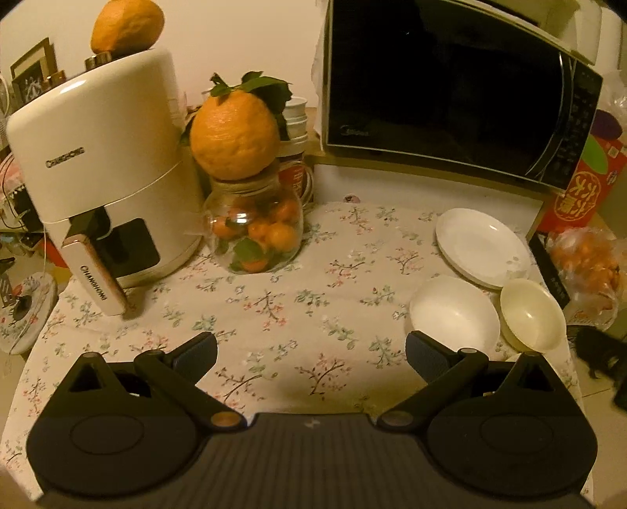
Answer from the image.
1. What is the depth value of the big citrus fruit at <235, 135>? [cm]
about 23.4 cm
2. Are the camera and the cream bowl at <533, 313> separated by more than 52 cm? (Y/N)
N
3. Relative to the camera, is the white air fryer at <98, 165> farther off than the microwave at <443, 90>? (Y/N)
N
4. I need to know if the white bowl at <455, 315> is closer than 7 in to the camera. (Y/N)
N
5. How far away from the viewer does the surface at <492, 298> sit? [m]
about 0.332 m
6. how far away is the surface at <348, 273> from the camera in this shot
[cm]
about 35.2 cm
